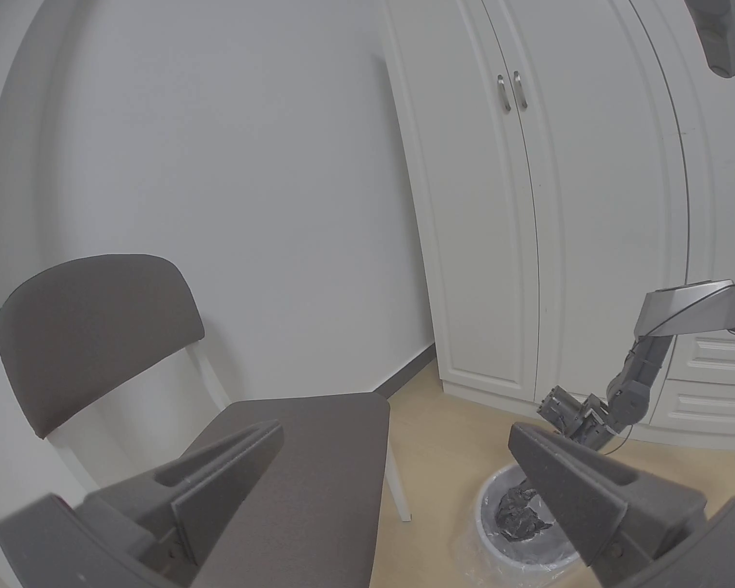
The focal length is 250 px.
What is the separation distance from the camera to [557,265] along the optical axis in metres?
0.557

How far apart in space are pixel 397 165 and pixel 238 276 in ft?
2.735

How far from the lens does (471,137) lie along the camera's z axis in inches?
24.44

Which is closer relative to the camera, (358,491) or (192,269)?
(358,491)

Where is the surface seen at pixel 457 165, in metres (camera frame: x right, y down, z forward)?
(0.267, -0.395, 0.679)

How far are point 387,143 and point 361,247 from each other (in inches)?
20.29

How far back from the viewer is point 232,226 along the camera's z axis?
2.119 ft

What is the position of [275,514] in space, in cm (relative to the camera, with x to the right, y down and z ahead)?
(-11.9, 26.2, 22.9)

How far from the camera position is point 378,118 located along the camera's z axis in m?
0.978

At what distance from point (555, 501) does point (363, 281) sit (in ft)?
3.045

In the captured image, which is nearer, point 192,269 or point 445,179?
point 192,269

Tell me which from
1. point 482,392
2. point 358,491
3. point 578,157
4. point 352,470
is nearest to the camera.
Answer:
point 358,491

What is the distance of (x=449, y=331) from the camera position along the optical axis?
898 millimetres

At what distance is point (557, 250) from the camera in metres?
0.547

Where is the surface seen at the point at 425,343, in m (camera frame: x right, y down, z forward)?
(0.299, 0.258, 1.268)

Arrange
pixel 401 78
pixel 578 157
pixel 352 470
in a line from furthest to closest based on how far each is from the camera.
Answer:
1. pixel 401 78
2. pixel 578 157
3. pixel 352 470

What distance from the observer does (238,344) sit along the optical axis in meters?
0.668

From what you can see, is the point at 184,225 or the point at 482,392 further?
the point at 482,392

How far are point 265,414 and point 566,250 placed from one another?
802 millimetres

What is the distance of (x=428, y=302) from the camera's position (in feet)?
4.156

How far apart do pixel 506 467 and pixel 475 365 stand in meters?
0.489

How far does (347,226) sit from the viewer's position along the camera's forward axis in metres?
0.911

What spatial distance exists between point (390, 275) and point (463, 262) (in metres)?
0.365
